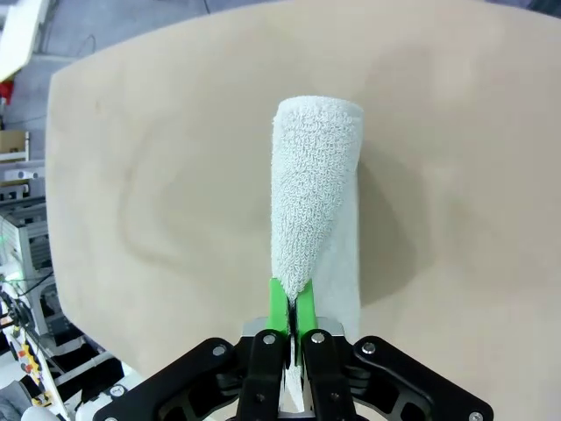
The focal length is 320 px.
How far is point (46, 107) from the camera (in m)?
2.44
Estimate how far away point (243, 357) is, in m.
0.10
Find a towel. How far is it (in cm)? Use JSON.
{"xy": [316, 129], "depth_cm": 12.6}
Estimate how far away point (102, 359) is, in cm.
167.6
